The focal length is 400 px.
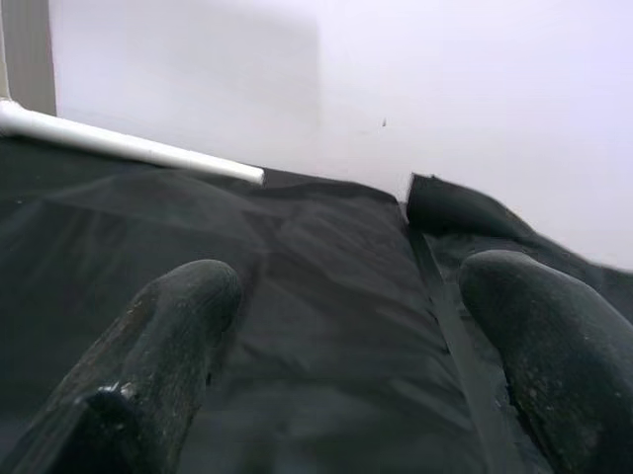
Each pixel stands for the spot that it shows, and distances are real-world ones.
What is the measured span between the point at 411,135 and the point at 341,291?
34.9cm

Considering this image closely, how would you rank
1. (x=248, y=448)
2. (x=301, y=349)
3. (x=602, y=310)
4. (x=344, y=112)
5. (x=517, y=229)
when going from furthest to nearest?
(x=344, y=112) → (x=517, y=229) → (x=301, y=349) → (x=248, y=448) → (x=602, y=310)

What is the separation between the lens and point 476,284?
0.093 m

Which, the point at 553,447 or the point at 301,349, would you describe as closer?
the point at 553,447

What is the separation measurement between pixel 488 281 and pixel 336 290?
9.52 inches

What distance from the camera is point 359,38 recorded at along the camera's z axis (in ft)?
1.840

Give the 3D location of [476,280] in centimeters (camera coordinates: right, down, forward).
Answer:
(3.7, 1.1, 9.3)

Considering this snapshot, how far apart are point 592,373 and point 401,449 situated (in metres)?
0.152

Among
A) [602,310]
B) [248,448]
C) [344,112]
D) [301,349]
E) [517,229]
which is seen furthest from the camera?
[344,112]

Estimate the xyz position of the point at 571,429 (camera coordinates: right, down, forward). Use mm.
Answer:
(40, 31, 64)

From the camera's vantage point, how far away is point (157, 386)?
2.44 inches

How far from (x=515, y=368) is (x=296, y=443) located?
13.2cm

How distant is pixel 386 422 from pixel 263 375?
0.068 metres

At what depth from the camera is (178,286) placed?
3.07 inches

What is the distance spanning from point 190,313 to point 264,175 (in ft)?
1.519

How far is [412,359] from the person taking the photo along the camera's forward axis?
264mm

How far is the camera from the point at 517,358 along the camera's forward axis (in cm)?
7.6

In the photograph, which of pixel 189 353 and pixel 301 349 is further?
pixel 301 349

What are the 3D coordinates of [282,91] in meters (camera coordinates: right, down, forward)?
(-0.052, -0.209, 0.591)

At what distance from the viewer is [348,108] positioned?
59.0 centimetres

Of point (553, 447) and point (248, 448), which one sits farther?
point (248, 448)

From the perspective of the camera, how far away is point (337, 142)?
0.605 m

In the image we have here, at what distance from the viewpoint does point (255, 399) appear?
0.654ft
